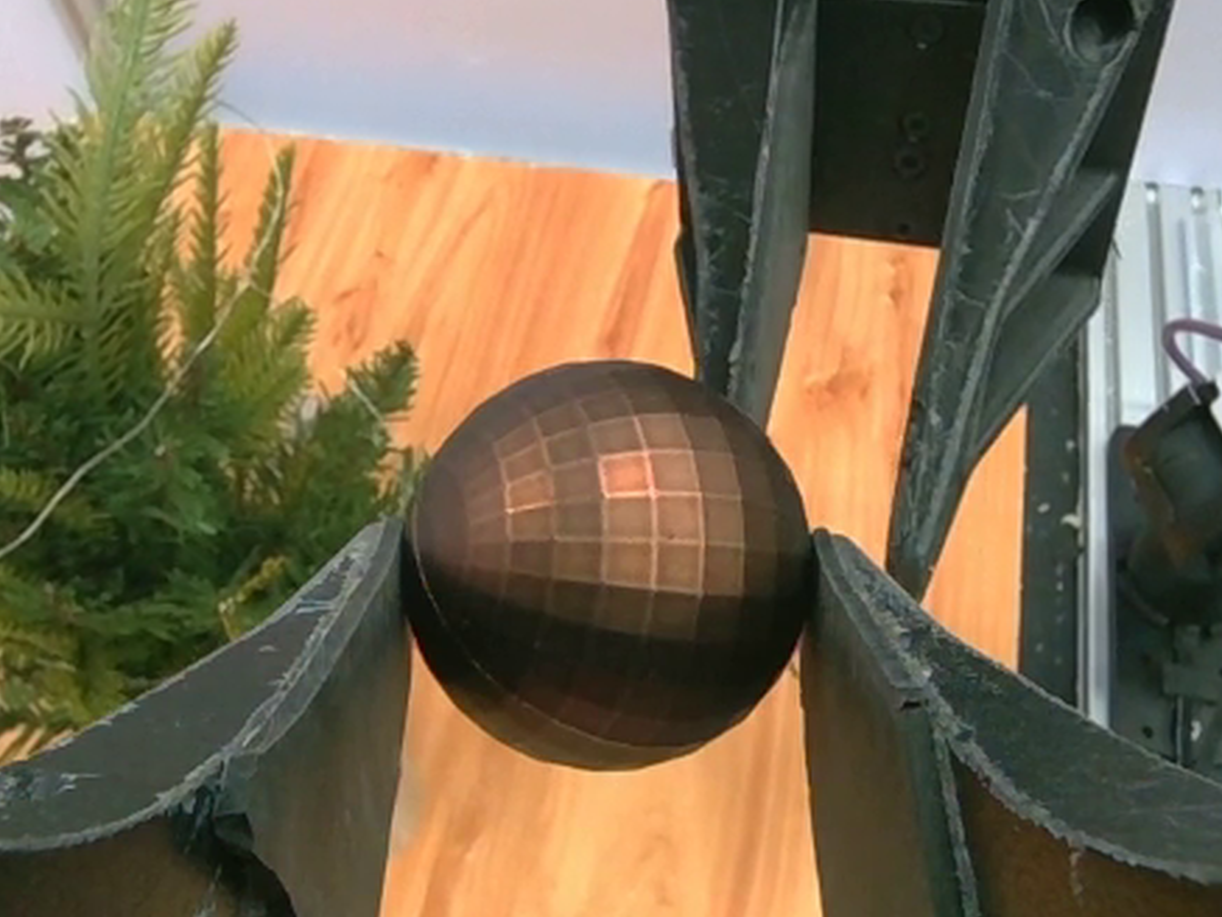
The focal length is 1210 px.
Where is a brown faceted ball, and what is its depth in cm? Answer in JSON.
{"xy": [611, 535], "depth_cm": 12.3}
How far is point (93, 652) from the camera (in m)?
0.33
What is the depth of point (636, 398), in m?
0.13
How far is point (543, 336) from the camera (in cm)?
77.8
